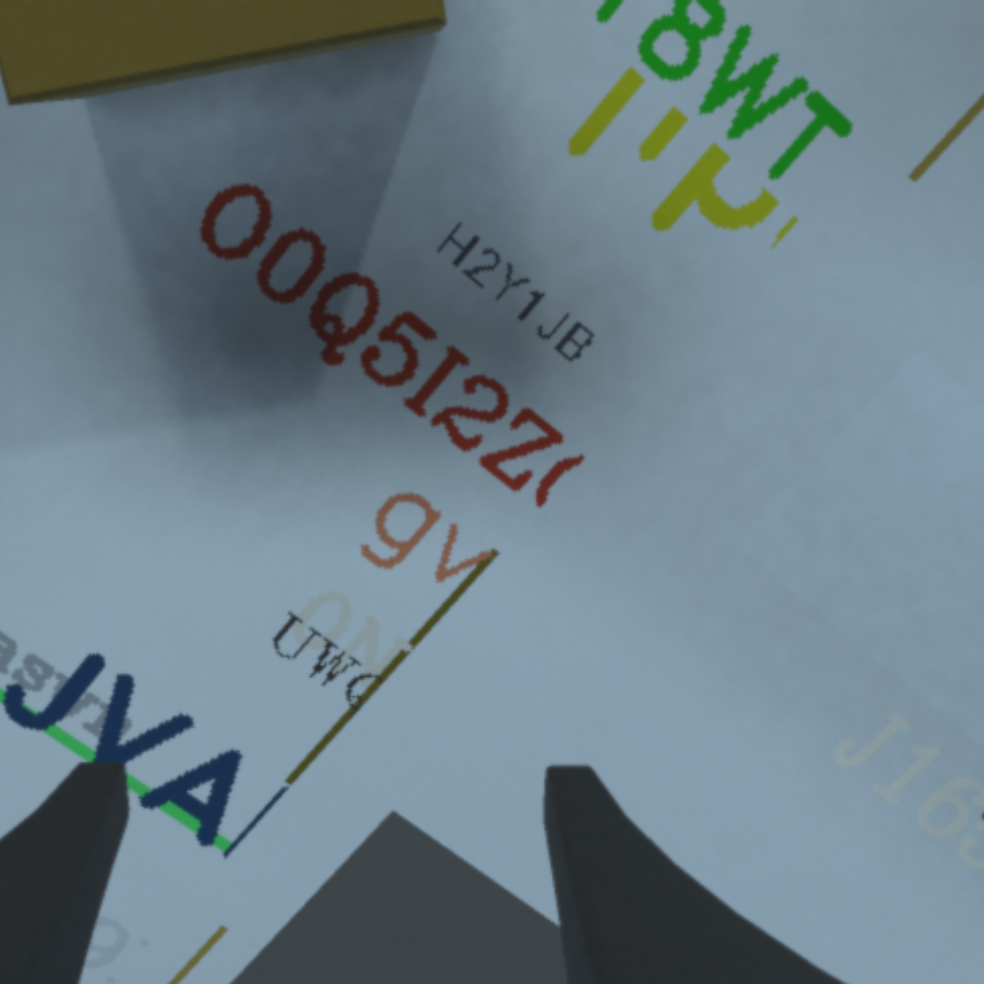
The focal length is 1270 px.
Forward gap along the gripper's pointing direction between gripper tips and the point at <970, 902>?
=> ~7.3 centimetres
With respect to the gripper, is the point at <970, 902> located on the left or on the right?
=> right
